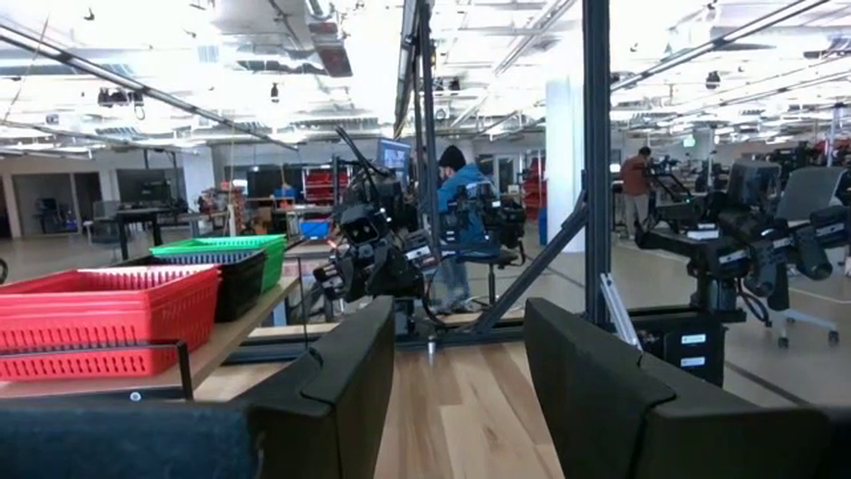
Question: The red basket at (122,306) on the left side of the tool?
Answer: Yep

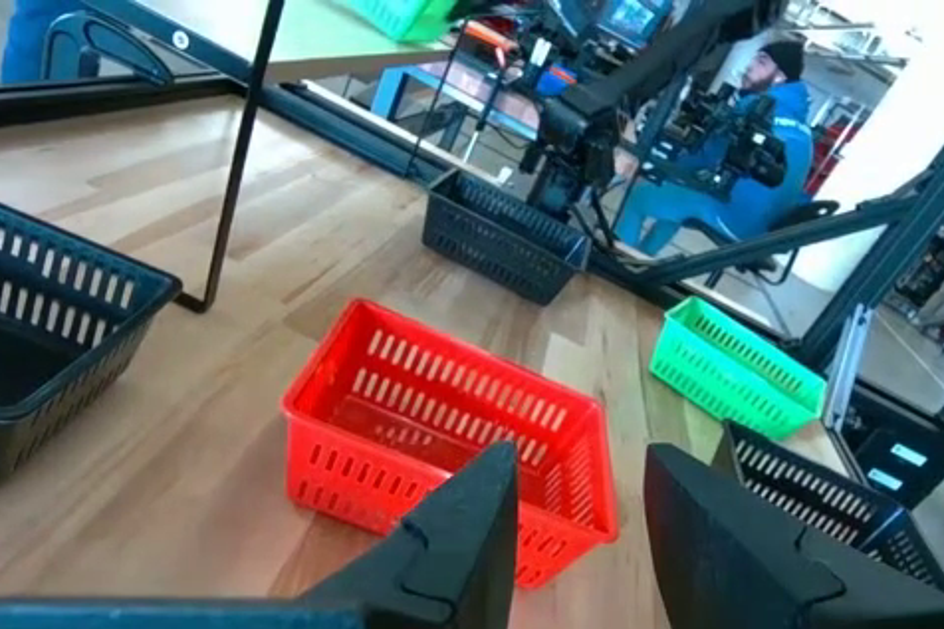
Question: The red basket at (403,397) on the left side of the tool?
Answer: Yep

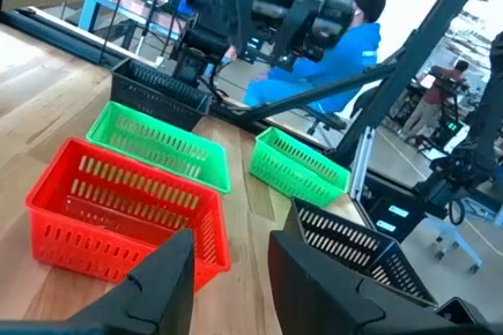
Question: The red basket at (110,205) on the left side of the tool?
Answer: Yep

